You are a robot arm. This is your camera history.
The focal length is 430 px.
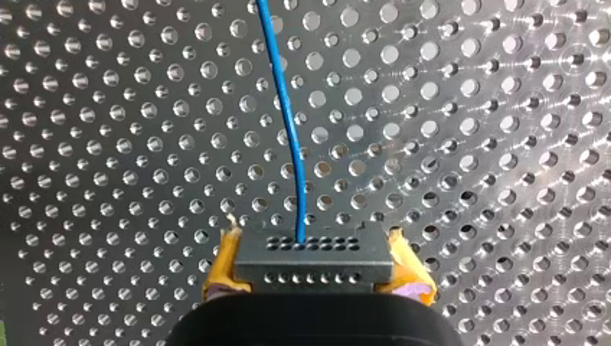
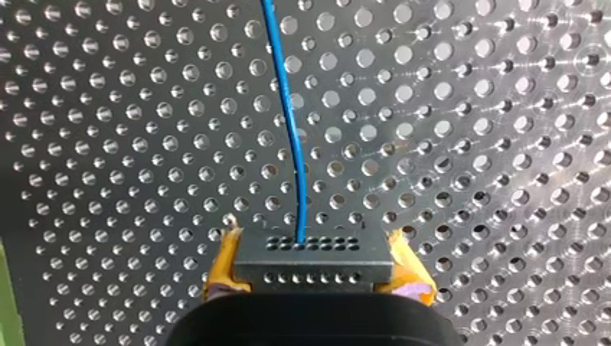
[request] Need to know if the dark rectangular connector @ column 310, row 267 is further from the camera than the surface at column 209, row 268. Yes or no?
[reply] no
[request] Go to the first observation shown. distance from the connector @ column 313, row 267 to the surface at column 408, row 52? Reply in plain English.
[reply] It comes to 156 mm.
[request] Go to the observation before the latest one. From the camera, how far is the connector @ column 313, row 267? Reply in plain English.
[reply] It's roughly 110 mm from the lens.
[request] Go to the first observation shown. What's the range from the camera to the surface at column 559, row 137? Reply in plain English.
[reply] It's about 228 mm away.
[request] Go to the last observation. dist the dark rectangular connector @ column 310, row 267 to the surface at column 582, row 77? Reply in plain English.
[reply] Straight line: 190 mm.
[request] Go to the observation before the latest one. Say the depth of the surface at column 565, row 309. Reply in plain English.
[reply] 253 mm.
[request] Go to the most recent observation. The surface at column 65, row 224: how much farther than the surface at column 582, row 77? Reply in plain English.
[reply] My estimate is 76 mm.
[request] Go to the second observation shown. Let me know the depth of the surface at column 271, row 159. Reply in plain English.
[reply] Approximately 258 mm.
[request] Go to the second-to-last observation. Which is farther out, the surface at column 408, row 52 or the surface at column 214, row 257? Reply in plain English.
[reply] The surface at column 214, row 257 is farther.
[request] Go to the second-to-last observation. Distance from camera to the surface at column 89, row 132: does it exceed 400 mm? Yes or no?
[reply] no
